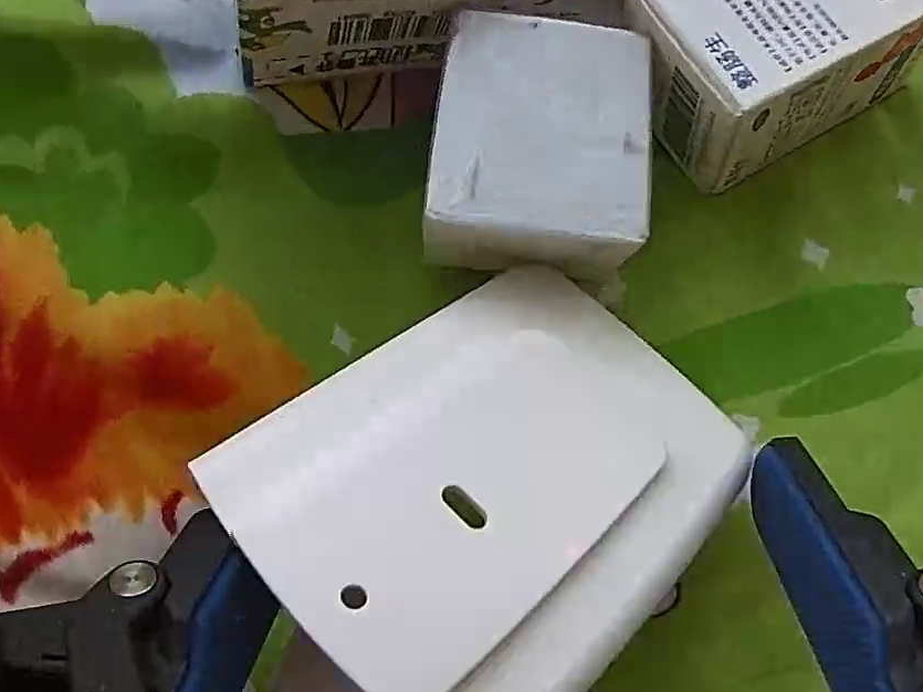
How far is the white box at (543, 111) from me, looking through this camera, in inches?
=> 4.8 inches
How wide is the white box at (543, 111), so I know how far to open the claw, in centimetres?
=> 3.9 centimetres
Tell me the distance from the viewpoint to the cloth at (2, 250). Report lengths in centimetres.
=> 9.6 centimetres
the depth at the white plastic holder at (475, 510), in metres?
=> 0.094 metres
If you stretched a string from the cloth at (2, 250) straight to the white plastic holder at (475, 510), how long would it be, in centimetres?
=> 9.6 centimetres
